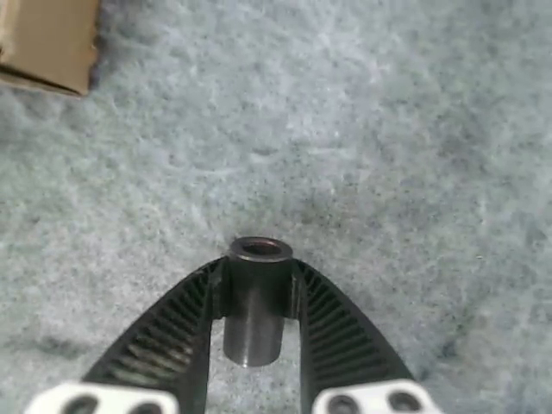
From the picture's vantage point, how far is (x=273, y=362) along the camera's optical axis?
133 millimetres

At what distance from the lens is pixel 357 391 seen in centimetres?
7.4

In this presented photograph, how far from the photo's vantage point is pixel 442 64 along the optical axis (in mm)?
124

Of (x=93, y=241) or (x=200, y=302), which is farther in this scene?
(x=93, y=241)

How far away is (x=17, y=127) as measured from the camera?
123 millimetres

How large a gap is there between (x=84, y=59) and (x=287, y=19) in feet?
0.20

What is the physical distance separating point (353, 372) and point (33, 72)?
100 millimetres

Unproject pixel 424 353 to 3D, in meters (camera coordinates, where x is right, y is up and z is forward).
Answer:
(0.048, -0.050, 0.134)

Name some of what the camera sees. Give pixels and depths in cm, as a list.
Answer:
- dark sleeve [256,297]: 11.2 cm
- box [47,39]: 9.5 cm

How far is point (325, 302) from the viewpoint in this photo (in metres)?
0.10

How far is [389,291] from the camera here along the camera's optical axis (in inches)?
5.19

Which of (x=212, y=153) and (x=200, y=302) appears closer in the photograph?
(x=200, y=302)

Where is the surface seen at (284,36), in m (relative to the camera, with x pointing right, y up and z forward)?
(0.000, 0.053, 0.122)

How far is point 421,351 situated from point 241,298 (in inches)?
2.63

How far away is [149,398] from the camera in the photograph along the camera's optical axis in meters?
0.07

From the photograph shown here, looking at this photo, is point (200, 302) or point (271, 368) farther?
point (271, 368)

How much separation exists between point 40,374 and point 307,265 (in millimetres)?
98

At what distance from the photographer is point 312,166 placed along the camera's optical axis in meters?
0.13
